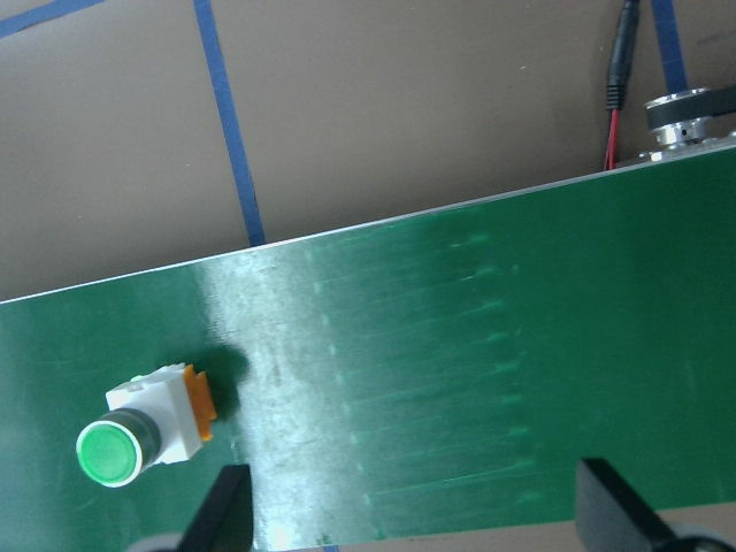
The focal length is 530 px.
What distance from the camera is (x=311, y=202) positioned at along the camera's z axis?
312mm

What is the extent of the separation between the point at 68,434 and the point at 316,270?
164mm

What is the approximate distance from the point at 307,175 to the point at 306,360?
11.4 centimetres

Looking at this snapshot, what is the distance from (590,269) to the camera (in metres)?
0.228

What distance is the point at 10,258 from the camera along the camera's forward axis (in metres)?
0.348

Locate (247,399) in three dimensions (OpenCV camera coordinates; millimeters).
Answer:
(-62, 61, 262)

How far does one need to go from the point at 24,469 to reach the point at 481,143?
30.7cm

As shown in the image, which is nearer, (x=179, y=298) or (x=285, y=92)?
(x=179, y=298)

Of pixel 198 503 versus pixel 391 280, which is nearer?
pixel 391 280

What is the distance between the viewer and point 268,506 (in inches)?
10.50

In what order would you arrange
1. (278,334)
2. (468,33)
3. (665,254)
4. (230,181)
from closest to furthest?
(665,254)
(278,334)
(468,33)
(230,181)

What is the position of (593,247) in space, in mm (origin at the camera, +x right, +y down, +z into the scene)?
(94, -12, 227)

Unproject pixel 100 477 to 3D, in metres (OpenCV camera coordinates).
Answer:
(-0.117, 0.087, 0.227)

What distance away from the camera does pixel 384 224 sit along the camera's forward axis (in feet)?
0.786

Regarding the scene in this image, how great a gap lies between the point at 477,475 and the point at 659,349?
0.323 feet

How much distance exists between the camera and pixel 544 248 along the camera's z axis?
0.755ft

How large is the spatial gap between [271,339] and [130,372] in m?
0.078

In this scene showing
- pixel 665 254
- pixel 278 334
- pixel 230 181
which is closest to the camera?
pixel 665 254

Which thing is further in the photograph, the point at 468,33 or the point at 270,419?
the point at 468,33

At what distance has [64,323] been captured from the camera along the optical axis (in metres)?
0.273

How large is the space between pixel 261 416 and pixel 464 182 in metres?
0.165

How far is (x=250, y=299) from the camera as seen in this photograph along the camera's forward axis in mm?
255

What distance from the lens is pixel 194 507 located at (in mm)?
274
